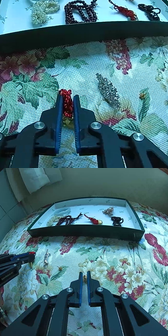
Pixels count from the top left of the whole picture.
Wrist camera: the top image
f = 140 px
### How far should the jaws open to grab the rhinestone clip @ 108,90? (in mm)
17 millimetres.

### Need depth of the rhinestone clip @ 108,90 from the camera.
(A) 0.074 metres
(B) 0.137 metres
(B)

